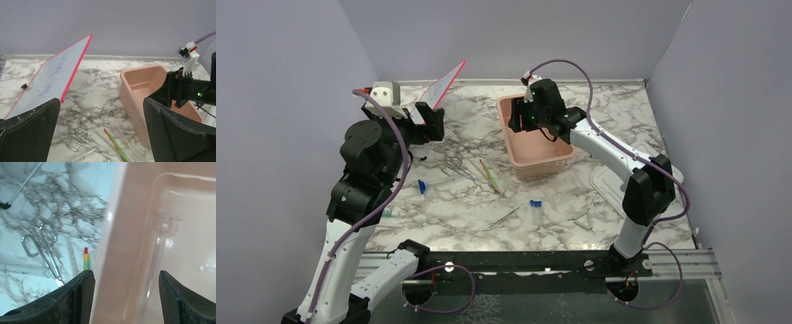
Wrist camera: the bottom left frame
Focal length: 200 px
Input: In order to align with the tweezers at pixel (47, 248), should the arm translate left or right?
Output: To reach the tweezers at pixel (47, 248), the hand has to go left.
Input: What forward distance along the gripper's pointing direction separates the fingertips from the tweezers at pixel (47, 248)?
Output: Measured along the approach axis, the fingertips are short of the tweezers at pixel (47, 248) by 16.4 cm.
